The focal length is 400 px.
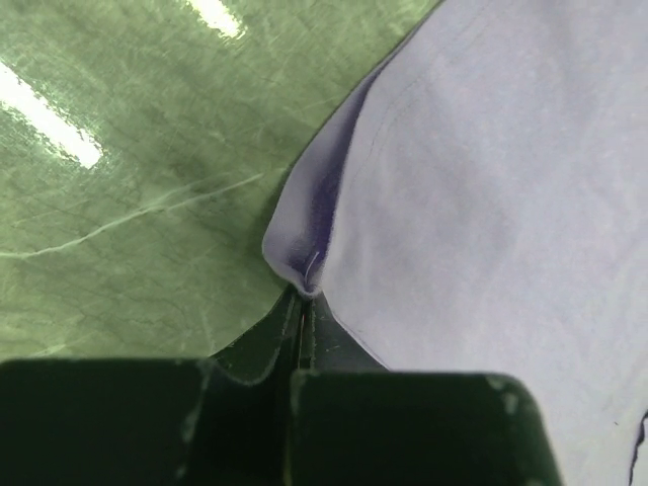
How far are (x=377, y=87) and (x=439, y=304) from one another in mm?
117

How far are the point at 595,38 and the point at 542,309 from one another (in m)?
0.149

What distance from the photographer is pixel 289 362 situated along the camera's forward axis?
0.259 ft

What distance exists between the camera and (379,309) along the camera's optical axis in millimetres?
195

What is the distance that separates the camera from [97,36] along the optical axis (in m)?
0.115

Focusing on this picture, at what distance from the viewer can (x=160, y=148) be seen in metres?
0.133

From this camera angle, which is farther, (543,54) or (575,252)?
(575,252)

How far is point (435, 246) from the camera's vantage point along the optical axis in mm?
192

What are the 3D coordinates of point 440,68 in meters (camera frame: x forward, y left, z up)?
(0.155, -0.046, 0.070)

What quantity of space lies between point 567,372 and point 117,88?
0.325 m

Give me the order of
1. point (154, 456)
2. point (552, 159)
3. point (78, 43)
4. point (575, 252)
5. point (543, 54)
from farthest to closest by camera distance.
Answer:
point (575, 252) → point (552, 159) → point (543, 54) → point (78, 43) → point (154, 456)

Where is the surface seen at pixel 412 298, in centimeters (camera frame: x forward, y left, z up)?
(20.0, -4.5, -2.7)

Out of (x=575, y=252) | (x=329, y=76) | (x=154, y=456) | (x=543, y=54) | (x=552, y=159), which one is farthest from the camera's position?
(x=575, y=252)

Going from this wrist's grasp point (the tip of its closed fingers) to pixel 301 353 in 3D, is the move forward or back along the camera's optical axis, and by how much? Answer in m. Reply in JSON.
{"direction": "back", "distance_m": 0.064}

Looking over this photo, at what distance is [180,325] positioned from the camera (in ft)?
0.536

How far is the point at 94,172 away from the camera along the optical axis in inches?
5.08

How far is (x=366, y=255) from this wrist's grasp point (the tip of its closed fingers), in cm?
4.1

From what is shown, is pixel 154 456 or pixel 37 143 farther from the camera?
pixel 37 143

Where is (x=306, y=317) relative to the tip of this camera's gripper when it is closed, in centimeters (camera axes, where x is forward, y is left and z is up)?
(-4.2, -0.1, -0.2)

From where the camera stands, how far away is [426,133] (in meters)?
0.164

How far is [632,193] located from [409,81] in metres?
0.168

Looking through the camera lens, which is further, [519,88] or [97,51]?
[519,88]

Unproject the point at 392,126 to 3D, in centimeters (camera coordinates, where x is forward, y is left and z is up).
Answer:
(15.8, -2.8, 4.8)

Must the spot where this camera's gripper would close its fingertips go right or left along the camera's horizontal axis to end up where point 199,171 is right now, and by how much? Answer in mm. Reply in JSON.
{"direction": "left", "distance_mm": 38}

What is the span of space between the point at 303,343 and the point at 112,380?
0.198 ft

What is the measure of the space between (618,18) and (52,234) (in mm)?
245

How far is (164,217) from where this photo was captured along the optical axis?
143mm
